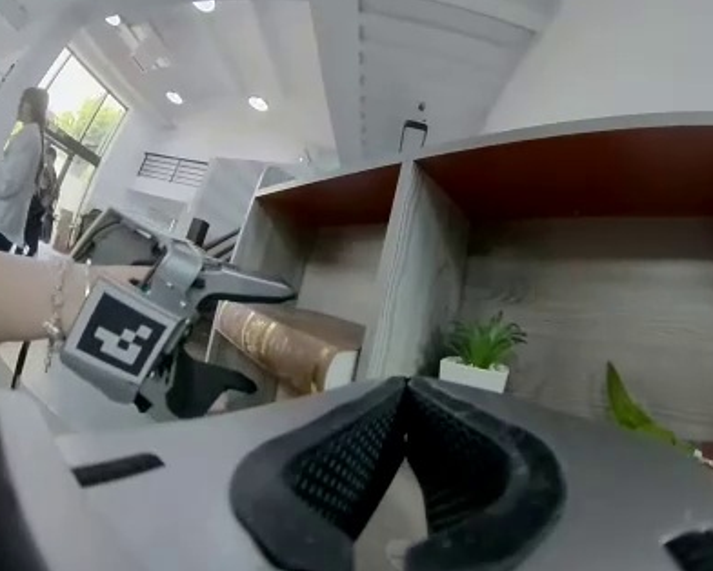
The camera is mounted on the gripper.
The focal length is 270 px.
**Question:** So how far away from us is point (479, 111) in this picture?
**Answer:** 72.8 in

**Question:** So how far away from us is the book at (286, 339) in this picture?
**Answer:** 9.1 in

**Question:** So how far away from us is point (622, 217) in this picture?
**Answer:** 7.2 in

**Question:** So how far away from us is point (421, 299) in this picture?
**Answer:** 9.4 in

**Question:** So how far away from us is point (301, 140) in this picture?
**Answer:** 251.4 in

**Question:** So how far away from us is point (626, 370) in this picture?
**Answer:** 6.6 in

